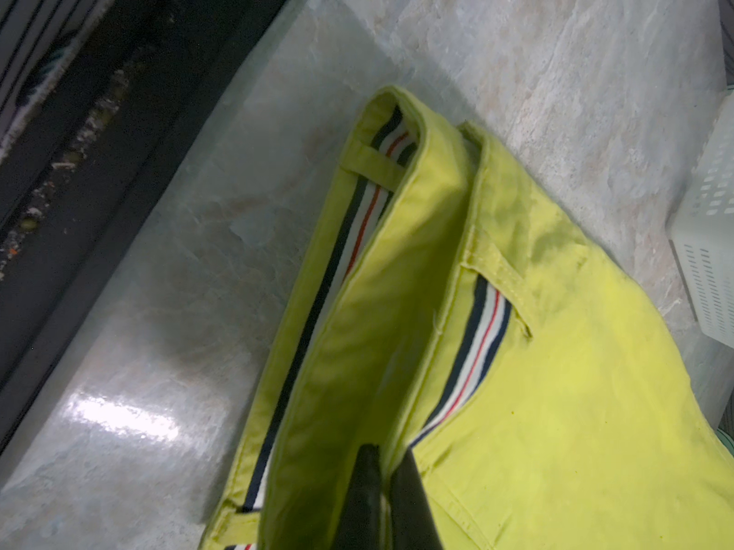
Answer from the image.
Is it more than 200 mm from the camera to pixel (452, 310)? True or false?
false
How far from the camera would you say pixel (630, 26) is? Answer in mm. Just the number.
222
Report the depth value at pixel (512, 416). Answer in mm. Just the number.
179
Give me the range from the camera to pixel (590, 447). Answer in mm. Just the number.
236
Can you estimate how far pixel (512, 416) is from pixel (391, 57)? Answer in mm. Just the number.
192
